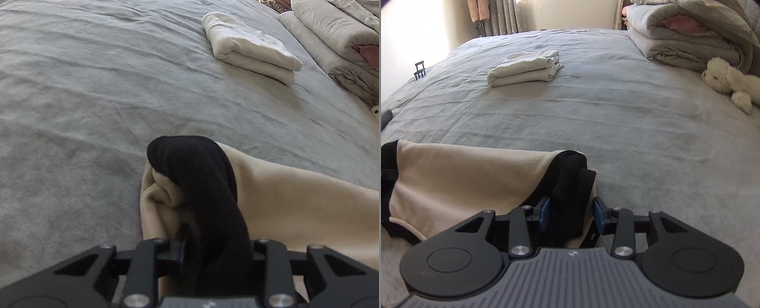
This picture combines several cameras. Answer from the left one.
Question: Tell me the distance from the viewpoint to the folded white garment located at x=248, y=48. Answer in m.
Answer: about 0.394 m

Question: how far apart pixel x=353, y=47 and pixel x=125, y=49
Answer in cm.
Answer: about 75.3 cm

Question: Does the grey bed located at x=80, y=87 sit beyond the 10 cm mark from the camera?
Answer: yes

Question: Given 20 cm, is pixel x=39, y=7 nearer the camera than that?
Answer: no

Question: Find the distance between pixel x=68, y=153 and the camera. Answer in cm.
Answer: about 17.4 cm

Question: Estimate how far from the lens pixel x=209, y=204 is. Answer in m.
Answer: about 0.115 m

